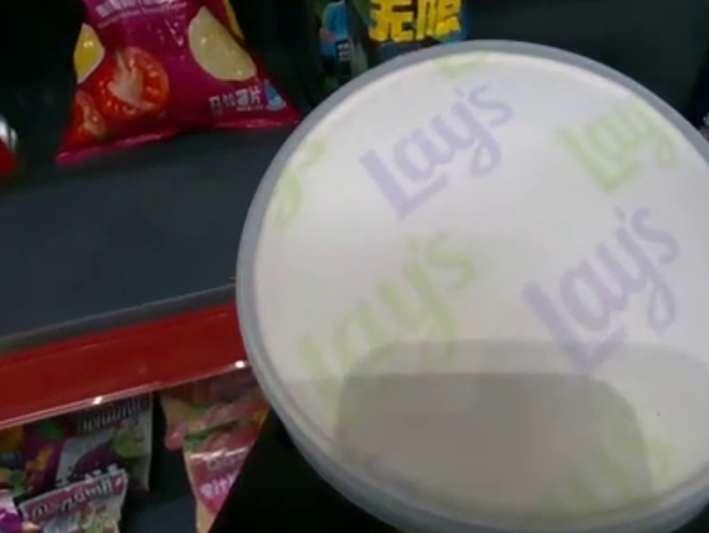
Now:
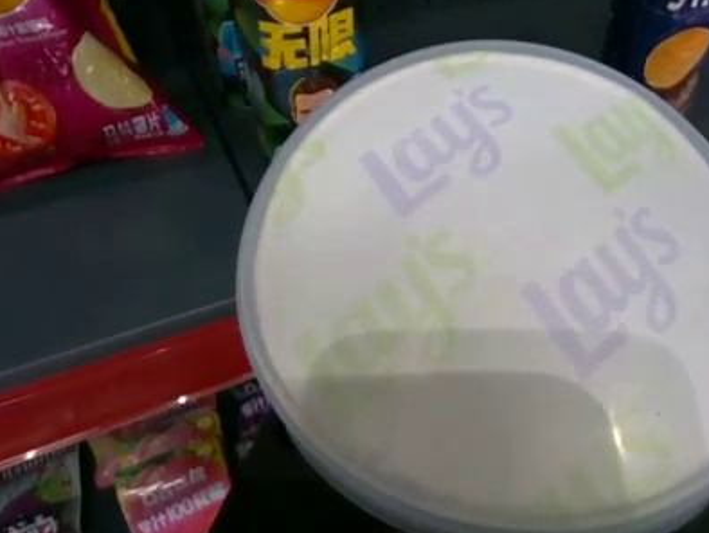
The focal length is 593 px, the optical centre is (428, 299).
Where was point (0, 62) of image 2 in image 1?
[126, 30]
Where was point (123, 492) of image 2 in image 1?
[189, 455]
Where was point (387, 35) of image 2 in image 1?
[483, 27]
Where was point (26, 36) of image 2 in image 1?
[150, 7]
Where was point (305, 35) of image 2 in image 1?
[413, 8]
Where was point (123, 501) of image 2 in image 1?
[188, 463]
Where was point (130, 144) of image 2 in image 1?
[232, 116]
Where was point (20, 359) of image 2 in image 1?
[120, 303]
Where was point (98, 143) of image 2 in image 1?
[203, 112]
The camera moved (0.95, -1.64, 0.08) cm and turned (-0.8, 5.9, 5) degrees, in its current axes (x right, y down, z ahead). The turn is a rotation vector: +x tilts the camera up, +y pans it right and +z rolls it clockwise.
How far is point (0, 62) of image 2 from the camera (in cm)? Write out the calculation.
Same point in image 1: (126, 30)
Lens distortion: small
With the camera's turn undone = (126, 30) rotated by (0.8, -5.9, -5) degrees = (17, 35)
Shift in y = 35 - 62 = -27 px
Pixels from centre = 35 - 299 = -264 px
Depth = (focal length × move down - pixels from centre × move ahead) / shift = (593 × (-1.64) - (-264) × 0.08) / (-27) = (-972.52 - (-21.12)) / (-27) = -951.4 / (-27) = 35.2 cm
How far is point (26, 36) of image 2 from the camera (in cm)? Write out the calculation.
Same point in image 1: (150, 7)
Lens distortion: small
With the camera's turn undone = (150, 7) rotated by (0.8, -5.9, -5) degrees = (42, 9)
Shift in y = 9 - 36 = -27 px
Pixels from centre = 9 - 299 = -290 px
Depth = (focal length × move down - pixels from centre × move ahead) / shift = (593 × (-1.64) - (-290) × 0.08) / (-27) = (-972.52 - (-23.2)) / (-27) = -949.32 / (-27) = 35.2 cm
